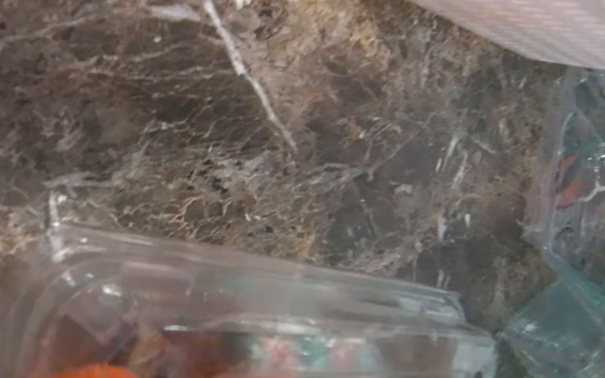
Please report the distance between the lens and pixel (449, 46). 299 millimeters.
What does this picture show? It shows a close view of a veined brown stone-like surface with clear plastic packaging around its edges.
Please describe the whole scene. A brown marbled surface with pale veins fills most of the view. A clear plastic container with something orange inside sits along the bottom, and more clear plastic is at the right edge. A pale, finely textured object pokes into the top right corner.
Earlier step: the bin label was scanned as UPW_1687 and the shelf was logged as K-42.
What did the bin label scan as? The bin label scanned as UPW_1687.
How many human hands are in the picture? There are no human hands in view.
Who is nearer to the camera, pixel (386, 351) or the container at (255, 308)? The container at (255, 308).
What's the length of the vector from pixel (551, 187) to pixel (349, 363)? 249 millimeters.
